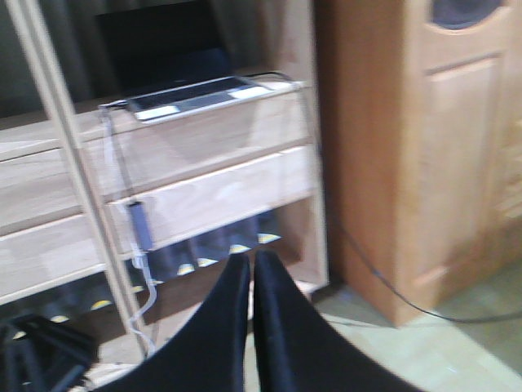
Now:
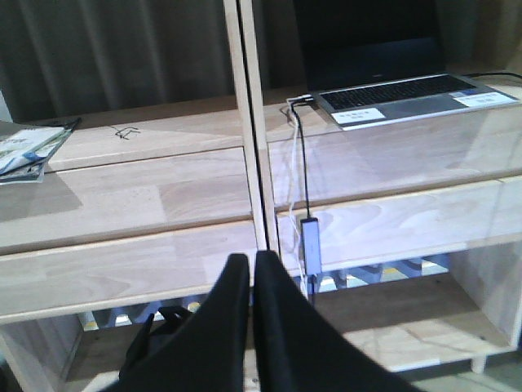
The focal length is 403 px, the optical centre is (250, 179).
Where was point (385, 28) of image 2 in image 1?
[180, 42]
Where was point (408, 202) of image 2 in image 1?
[215, 178]
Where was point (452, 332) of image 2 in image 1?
hidden
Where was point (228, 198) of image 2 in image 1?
[56, 196]
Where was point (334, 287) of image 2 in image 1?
[192, 269]
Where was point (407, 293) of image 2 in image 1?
hidden
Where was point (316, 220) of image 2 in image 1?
[140, 203]
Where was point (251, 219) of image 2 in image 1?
[82, 212]
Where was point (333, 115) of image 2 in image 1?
[137, 113]
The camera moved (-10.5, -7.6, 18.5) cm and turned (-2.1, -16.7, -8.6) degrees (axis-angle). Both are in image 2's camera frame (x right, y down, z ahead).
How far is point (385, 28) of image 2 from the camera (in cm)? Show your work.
In image 1: (180, 42)
Lens distortion: small
With the camera's turn undone = (180, 42) rotated by (2.1, 16.7, 8.6) degrees = (321, 25)
Shift in x = 321 - 385 = -64 px
Pixels from centre = 321 - 250 = 71 px
Depth = (focal length * move right - pixels from centre * move ahead) / shift = (403 * (-10.5) - 71 * 18.5) / (-64) = (-4231.5 - 1313.5) / (-64) = -5545 / (-64) = 86.6 cm
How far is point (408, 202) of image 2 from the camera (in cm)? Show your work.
In image 1: (215, 178)
Lens distortion: small
With the camera's turn undone = (215, 178) rotated by (2.1, 16.7, 8.6) degrees = (335, 167)
Shift in x = 335 - 408 = -73 px
Pixels from centre = 335 - 250 = 85 px
Depth = (focal length * move right - pixels from centre * move ahead) / shift = (403 * (-10.5) - 85 * 18.5) / (-73) = (-4231.5 - 1572.5) / (-73) = -5804 / (-73) = 79.5 cm
